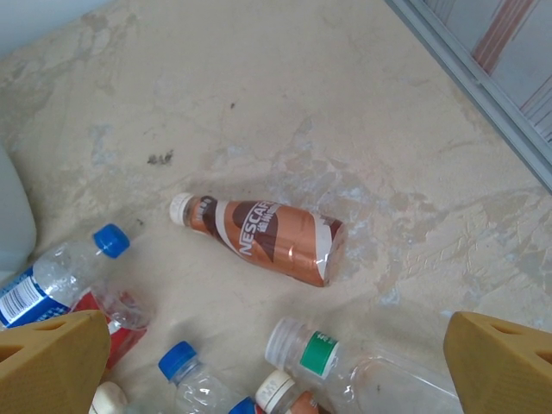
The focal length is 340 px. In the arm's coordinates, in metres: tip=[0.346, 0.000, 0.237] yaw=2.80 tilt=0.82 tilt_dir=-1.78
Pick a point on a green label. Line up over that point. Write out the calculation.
Green label: pixel (319, 353)
Where the gripper would land: (312, 327)
Offset right in the image ≈ 0.005 m
Offset up in the image ≈ -0.020 m
Image right, in the arm's axes = (cos(yaw), sin(yaw)) = (cos(2.80), sin(2.80)) = (-0.942, 0.335)
Image up, in the arm's axes = (-sin(yaw), cos(yaw)) = (-0.335, -0.942)
Move = offset right · image right + offset up · image up = 0.005 · (-0.942, 0.335) + (-0.020) · (-0.335, -0.942) = (0.002, 0.021) m
Goal = tip + move = (0.346, 0.000) + (0.002, 0.021) = (0.348, 0.021) m
Length of the move = √(0.002² + 0.021²) = 0.021 m
Lined up before the move (within 0.02 m)? 0.021 ≥ 0.02, so no
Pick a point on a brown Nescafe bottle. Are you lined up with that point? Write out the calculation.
Brown Nescafe bottle: pixel (272, 240)
Where the gripper would land: (312, 327)
Offset right in the image ≈ -0.028 m
Offset up in the image ≈ 0.064 m
Image right, in the arm's axes = (cos(yaw), sin(yaw)) = (cos(2.80), sin(2.80)) = (-0.942, 0.335)
Image up, in the arm's axes = (-sin(yaw), cos(yaw)) = (-0.335, -0.942)
Move = offset right · image right + offset up · image up = -0.028 · (-0.942, 0.335) + 0.064 · (-0.335, -0.942) = (0.005, -0.070) m
Goal = tip + move = (0.346, 0.000) + (0.005, -0.070) = (0.351, -0.070) m
Length of the move = √(0.005² + (-0.070)²) = 0.070 m
Lined up (within 0.02 m)? 0.070 ≥ 0.02, so no
